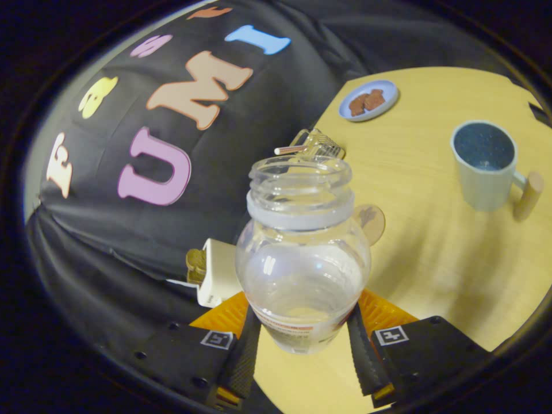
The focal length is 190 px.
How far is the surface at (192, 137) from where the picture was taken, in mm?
600 millimetres
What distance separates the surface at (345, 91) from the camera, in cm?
59.8 centimetres
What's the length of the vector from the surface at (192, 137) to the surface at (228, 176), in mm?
225 millimetres
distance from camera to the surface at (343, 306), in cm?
7.3 centimetres
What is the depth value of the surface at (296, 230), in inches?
2.7 inches
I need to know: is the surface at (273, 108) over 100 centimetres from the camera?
No
